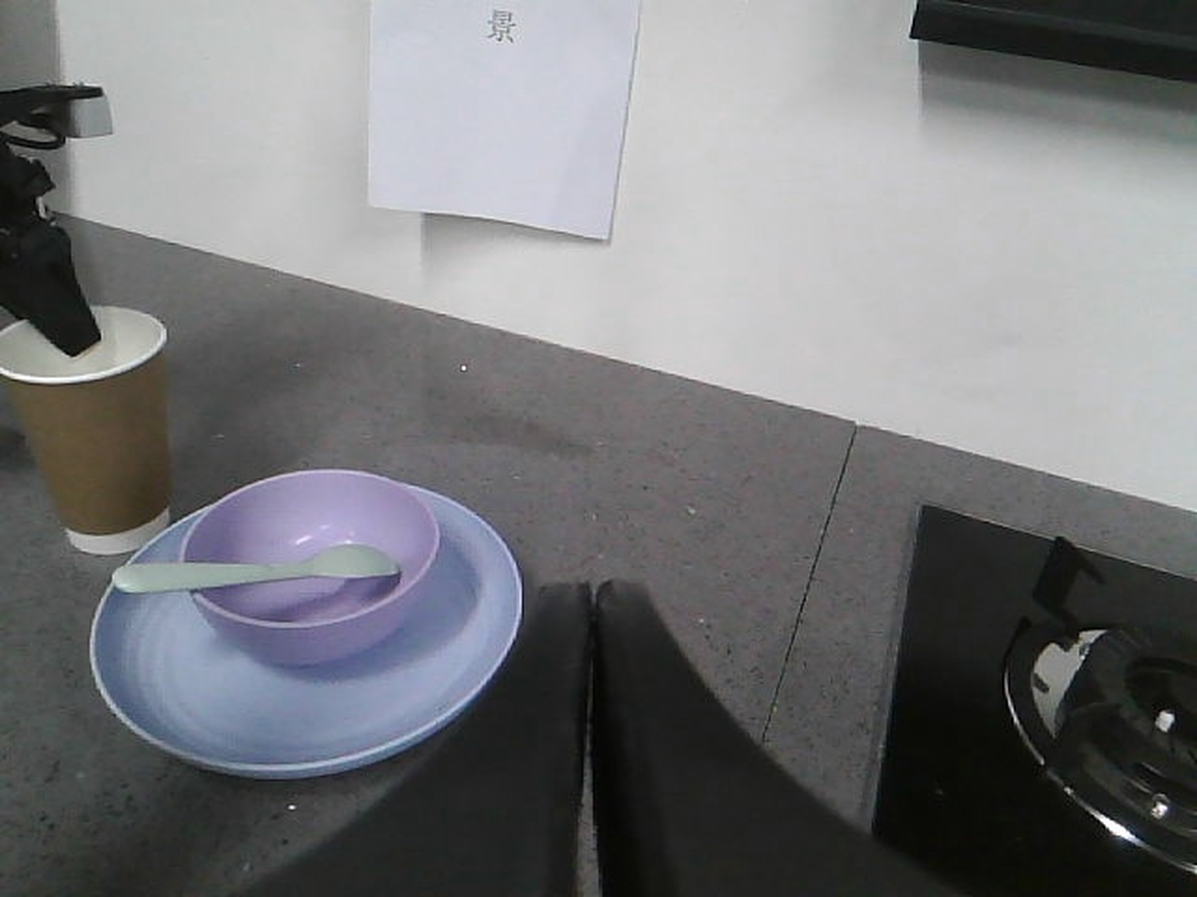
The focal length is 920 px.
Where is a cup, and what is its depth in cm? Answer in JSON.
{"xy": [88, 410], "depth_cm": 49.4}
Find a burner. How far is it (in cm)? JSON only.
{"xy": [1104, 699], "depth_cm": 48.1}
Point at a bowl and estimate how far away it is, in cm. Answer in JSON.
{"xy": [285, 518], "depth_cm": 55.5}
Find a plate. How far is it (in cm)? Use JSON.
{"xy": [227, 711], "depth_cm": 46.2}
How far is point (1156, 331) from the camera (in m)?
0.66
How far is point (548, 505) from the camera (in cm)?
64.2
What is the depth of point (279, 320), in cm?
84.3
